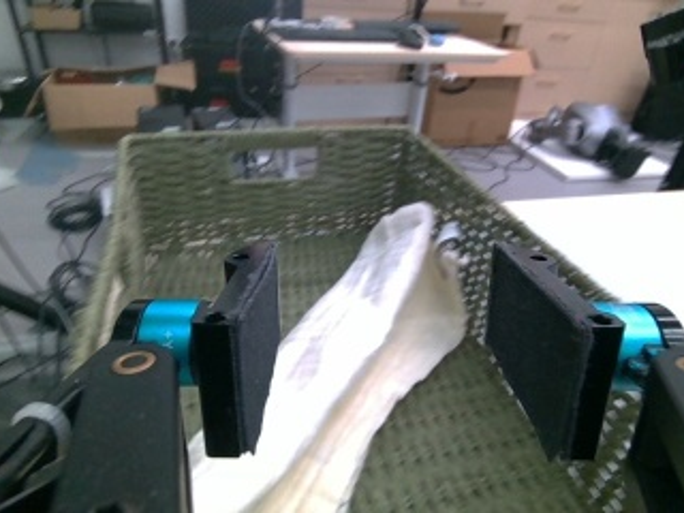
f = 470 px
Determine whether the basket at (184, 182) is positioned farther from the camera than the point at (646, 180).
no

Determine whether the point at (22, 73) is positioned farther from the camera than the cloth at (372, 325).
yes

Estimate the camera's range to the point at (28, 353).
approx. 116.7 cm

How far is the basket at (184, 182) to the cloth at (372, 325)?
approx. 22.6 cm

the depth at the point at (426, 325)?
approx. 35.9 cm

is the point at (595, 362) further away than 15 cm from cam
no

